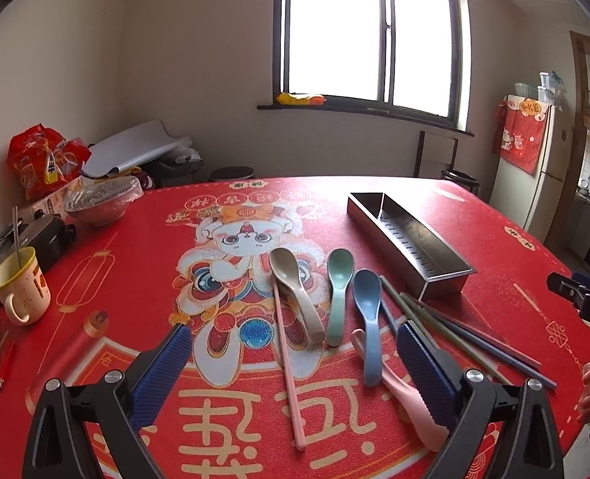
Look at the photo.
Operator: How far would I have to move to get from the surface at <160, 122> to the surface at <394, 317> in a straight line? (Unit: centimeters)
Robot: approx. 139.0 centimeters
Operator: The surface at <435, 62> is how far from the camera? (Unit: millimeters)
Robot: approx. 1285 millimeters
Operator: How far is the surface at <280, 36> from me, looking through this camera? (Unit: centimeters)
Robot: approx. 106.8 centimeters
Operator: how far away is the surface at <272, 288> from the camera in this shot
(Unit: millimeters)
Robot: approx. 304 millimeters
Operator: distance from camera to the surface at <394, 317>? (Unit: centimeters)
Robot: approx. 26.2 centimeters
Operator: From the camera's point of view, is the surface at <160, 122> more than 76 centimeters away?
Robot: yes
